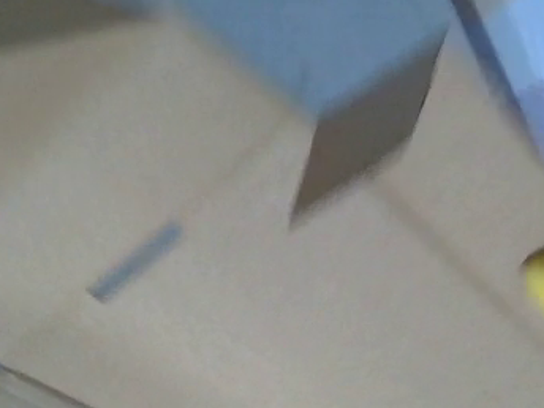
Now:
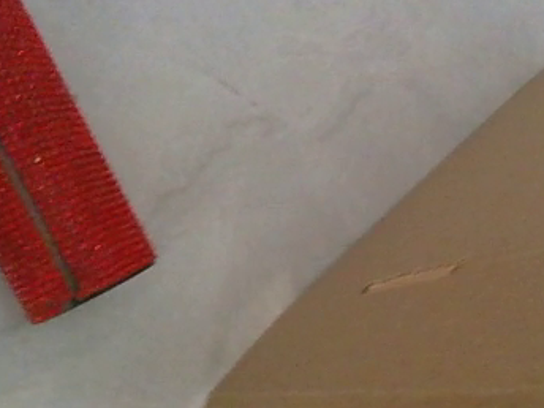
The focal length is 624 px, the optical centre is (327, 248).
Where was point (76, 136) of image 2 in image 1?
out of view
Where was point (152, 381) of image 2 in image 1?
out of view
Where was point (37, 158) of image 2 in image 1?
out of view
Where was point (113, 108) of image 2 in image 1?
out of view
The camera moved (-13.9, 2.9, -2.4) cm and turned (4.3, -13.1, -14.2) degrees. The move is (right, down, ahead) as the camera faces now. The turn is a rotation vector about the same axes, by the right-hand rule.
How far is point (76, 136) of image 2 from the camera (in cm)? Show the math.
Match in image 1: out of view, so can't triangulate
Depth: about 16.6 cm
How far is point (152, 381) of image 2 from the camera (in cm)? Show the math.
Match in image 1: out of view, so can't triangulate
Depth: about 19.9 cm
